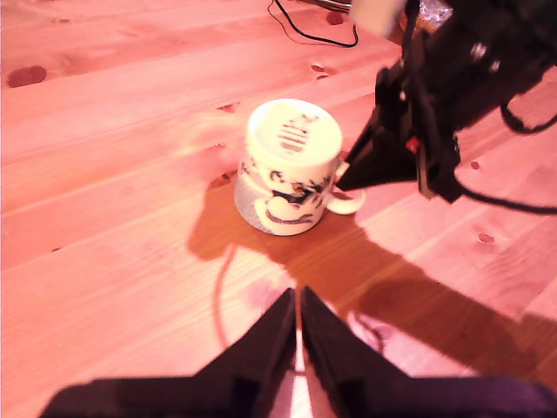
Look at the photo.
What depth would a depth sensor at the camera report for the spot at pixel (429, 175)?
The spot at pixel (429, 175) sits about 213 millimeters away.
Using depth, how far is the spot at pixel (14, 353) from the spot at pixel (442, 68)?
My estimate is 306 millimeters.
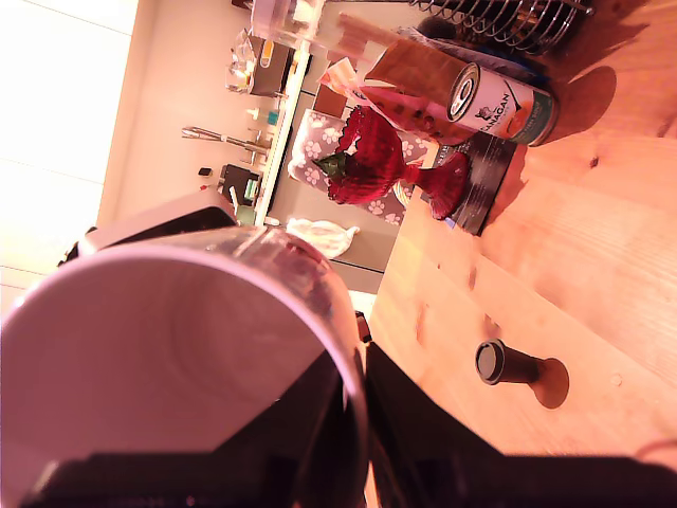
What depth would a depth sensor at the camera report for the spot at pixel (160, 283)?
The spot at pixel (160, 283) sits about 149 millimeters away.
Using depth, how far is the spot at pixel (160, 283) from the spot at pixel (614, 17)?
My estimate is 436 millimeters.
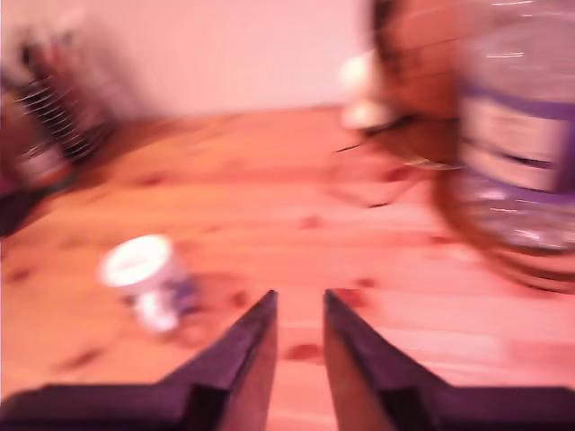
What depth would a depth sensor at the camera report for the spot at pixel (419, 379)?
The spot at pixel (419, 379) sits about 80 millimeters away.
Using depth, how far is the spot at pixel (328, 273) from the spot at pixel (342, 49)?
My estimate is 409 millimeters.
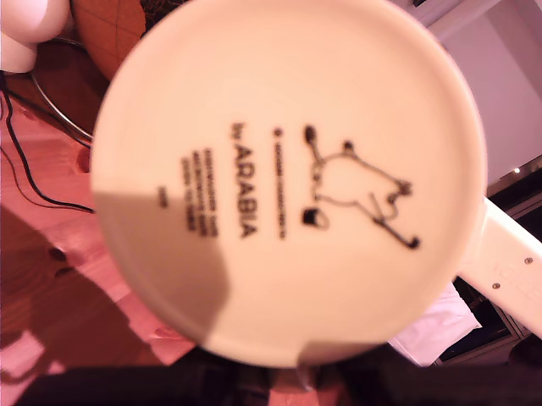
What depth would a depth sensor at the camera report for the spot at pixel (226, 148)?
The spot at pixel (226, 148) sits about 72 millimeters away.
Using depth, how far is the spot at pixel (326, 153) from the spot at pixel (379, 212)?
My estimate is 15 millimeters.
